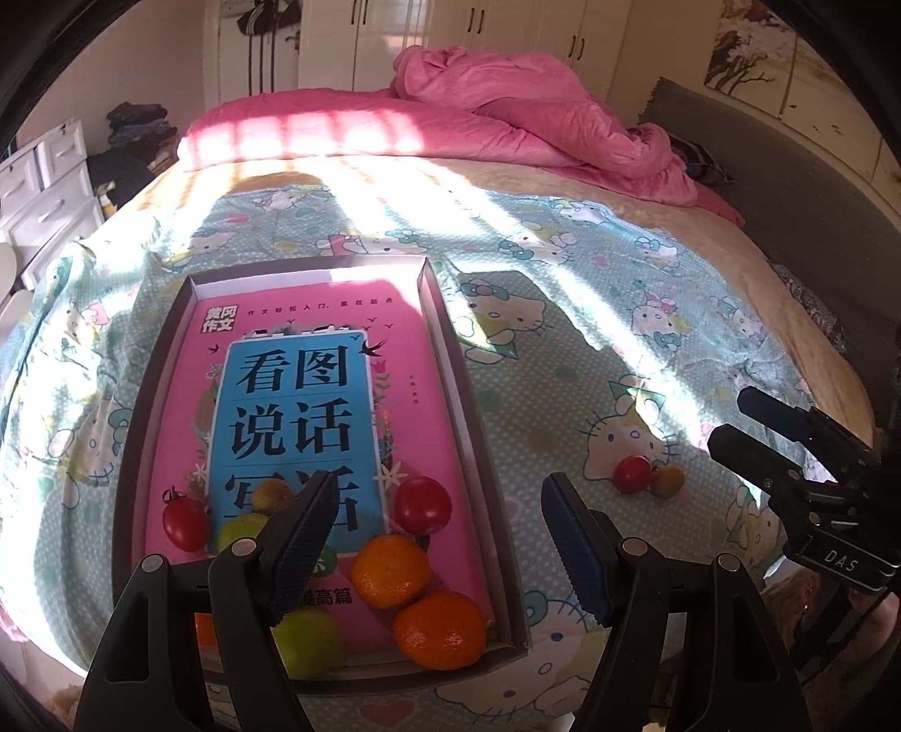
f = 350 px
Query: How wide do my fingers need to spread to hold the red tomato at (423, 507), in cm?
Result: ~3.0 centimeters.
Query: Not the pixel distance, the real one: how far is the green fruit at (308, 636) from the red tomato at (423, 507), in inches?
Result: ~3.4 inches.
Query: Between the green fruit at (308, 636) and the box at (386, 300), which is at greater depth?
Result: The box.
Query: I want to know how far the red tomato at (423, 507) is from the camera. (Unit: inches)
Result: ~6.6 inches.
